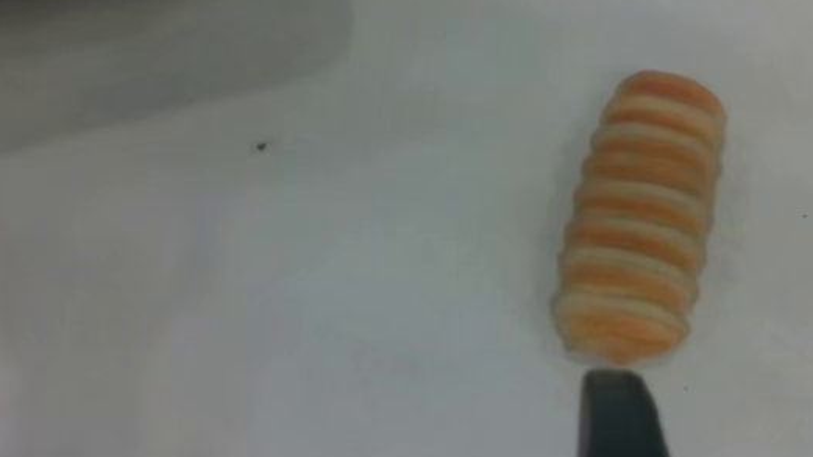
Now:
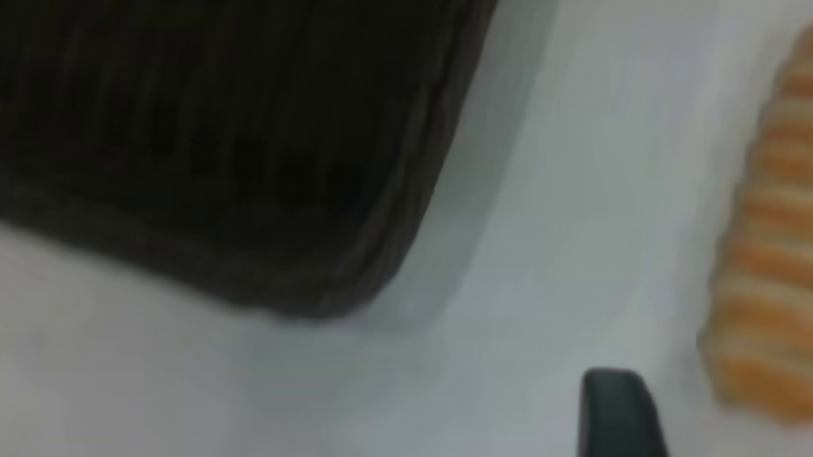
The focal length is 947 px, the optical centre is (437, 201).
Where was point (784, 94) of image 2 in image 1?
[608, 122]
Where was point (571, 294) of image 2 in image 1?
[450, 283]
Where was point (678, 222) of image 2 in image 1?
[534, 227]
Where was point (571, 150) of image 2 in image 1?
[449, 175]
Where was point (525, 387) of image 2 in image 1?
[412, 357]
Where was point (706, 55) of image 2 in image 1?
[551, 107]
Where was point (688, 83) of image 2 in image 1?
[539, 127]
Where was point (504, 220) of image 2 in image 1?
[395, 228]
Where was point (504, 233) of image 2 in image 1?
[395, 238]
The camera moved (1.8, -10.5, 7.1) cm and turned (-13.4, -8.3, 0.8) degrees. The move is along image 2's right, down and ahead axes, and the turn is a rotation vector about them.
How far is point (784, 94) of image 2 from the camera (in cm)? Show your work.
Same point in image 1: (608, 122)
Lens distortion: small
Corrected for the turn = (608, 122) rotated by (13.4, 8.3, -0.8) degrees = (765, -122)
Shift in y = -122 - 94 = -216 px
Pixels from centre = -122 - 201 = -323 px
Depth = (focal length * move down - pixels from centre * move ahead) / shift = (947 * (-10.5) - (-323) * 7.1) / (-216) = (-9943.5 - (-2293.3)) / (-216) = -7650.2 / (-216) = 35.4 cm
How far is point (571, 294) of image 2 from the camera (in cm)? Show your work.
Same point in image 1: (450, 283)
Lens distortion: small
Corrected for the turn = (450, 283) rotated by (13.4, 8.3, -0.8) degrees = (589, 58)
Shift in y = 58 - 294 = -236 px
Pixels from centre = 58 - 201 = -143 px
Depth = (focal length * move down - pixels from centre * move ahead) / shift = (947 * (-10.5) - (-143) * 7.1) / (-236) = (-9943.5 - (-1015.3)) / (-236) = -8928.2 / (-236) = 37.8 cm
